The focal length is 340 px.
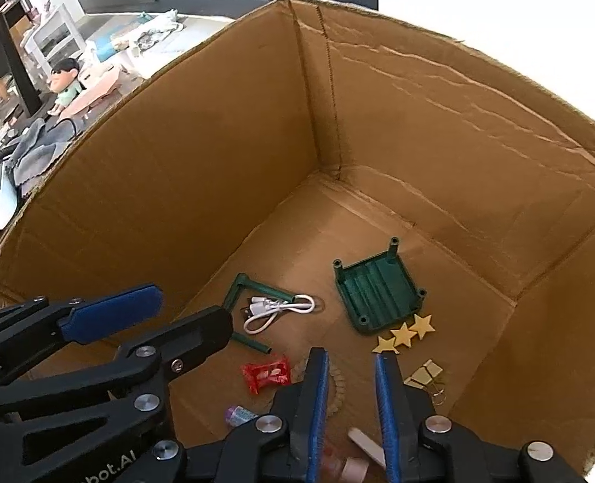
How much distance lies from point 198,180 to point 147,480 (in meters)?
0.23

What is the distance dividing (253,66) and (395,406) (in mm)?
235

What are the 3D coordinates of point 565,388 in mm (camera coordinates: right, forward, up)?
(107, 95, -58)

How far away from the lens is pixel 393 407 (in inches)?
3.23

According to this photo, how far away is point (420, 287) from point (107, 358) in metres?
0.28

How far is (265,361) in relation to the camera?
0.28 meters

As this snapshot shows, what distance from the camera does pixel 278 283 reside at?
1.037ft

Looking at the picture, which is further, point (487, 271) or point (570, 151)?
point (487, 271)

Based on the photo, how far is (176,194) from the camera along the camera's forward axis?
24.7 centimetres

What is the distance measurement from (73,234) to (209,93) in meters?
0.13

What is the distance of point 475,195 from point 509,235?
0.04 m

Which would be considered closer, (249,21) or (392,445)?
(392,445)

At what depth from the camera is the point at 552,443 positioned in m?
0.08

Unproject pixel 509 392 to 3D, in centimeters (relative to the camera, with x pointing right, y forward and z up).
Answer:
(11.9, 15.2, -8.5)

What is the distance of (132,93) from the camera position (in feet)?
0.57

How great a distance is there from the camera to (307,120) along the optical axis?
30.8 cm

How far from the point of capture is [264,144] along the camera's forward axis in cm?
28.9

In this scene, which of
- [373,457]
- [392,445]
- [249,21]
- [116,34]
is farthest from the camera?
[116,34]

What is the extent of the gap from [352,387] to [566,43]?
286 mm

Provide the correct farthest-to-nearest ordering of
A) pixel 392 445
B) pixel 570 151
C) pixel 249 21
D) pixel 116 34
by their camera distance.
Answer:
pixel 116 34 > pixel 249 21 > pixel 570 151 > pixel 392 445

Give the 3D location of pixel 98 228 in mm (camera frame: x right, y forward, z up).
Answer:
(-138, 204, 12)

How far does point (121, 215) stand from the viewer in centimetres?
21.5

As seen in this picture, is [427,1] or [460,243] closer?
[427,1]
